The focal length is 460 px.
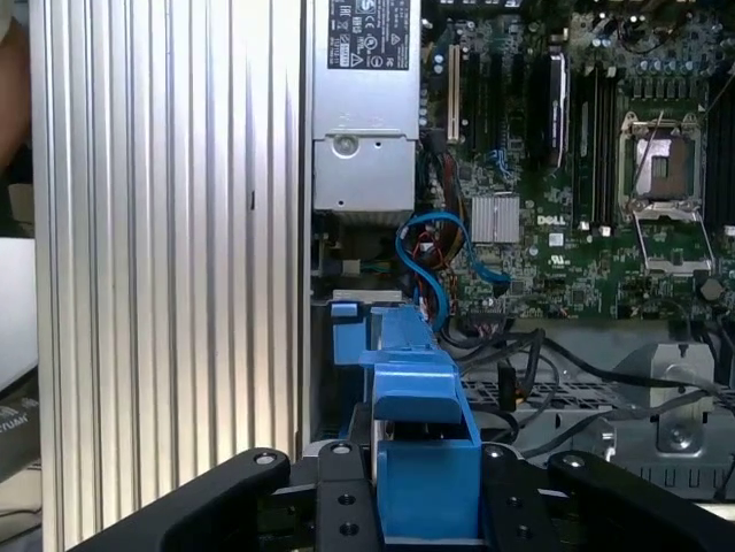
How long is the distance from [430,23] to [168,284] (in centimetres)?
34.2

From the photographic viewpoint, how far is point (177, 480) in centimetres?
44.4

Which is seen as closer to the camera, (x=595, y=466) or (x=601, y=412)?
(x=595, y=466)

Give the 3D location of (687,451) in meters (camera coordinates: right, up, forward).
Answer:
(0.249, -0.132, 0.350)

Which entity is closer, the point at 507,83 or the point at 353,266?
the point at 353,266

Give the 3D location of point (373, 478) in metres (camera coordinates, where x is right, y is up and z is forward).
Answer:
(0.002, -0.047, 0.108)

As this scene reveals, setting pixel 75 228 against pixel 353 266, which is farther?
pixel 75 228

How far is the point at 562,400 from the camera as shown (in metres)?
0.374

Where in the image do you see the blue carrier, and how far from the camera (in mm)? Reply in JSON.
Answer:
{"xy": [425, 437], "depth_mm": 113}

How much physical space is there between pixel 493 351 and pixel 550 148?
0.605ft

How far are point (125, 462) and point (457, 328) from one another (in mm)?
349

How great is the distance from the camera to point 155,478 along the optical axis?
0.444 metres

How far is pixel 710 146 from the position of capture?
418mm

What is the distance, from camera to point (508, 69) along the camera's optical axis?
0.415 meters

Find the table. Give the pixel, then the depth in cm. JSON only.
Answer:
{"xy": [173, 230], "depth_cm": 44.2}

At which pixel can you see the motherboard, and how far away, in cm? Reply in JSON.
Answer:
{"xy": [574, 173], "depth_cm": 41.5}

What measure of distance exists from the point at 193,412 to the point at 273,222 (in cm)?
20.2

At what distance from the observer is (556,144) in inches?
13.77

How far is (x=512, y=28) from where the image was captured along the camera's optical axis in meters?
0.413

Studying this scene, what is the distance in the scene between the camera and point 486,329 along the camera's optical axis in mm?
421
